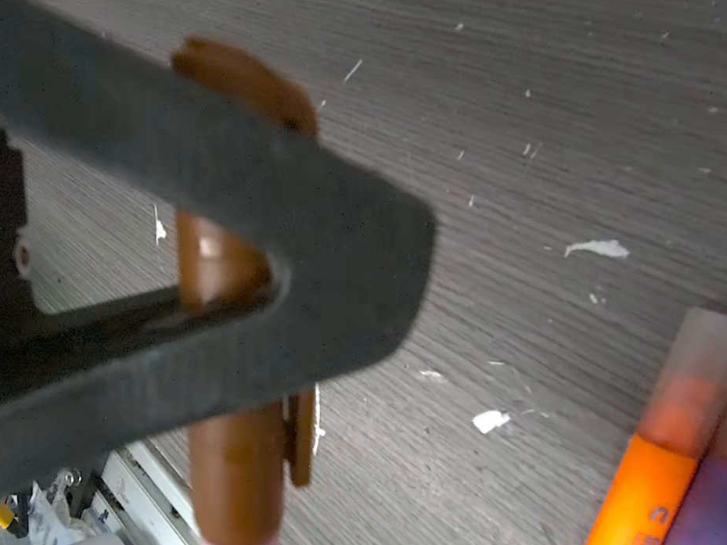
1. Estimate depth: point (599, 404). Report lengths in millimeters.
178 millimeters
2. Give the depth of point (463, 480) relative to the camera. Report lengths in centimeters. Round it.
19 centimeters
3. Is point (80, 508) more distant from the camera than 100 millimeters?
yes
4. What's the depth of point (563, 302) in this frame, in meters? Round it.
0.19 meters
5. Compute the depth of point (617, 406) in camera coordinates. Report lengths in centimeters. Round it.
18 centimeters
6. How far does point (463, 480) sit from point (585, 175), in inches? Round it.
4 inches
